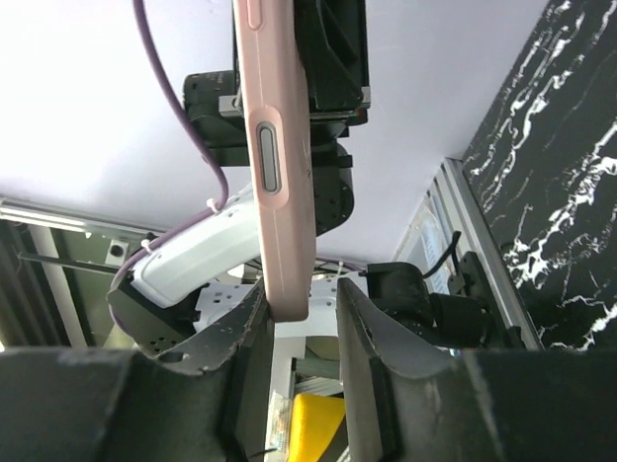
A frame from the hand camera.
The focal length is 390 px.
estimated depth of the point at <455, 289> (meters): 0.524
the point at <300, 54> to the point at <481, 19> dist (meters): 0.489
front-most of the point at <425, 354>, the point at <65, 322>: point at <425, 354>
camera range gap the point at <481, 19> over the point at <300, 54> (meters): 0.370
